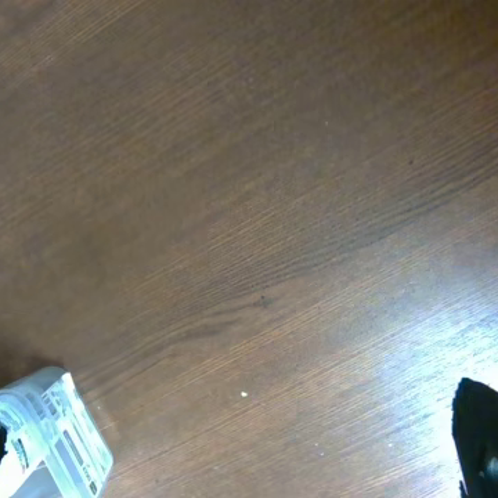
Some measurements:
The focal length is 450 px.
gap fingertips the container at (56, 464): 268 mm
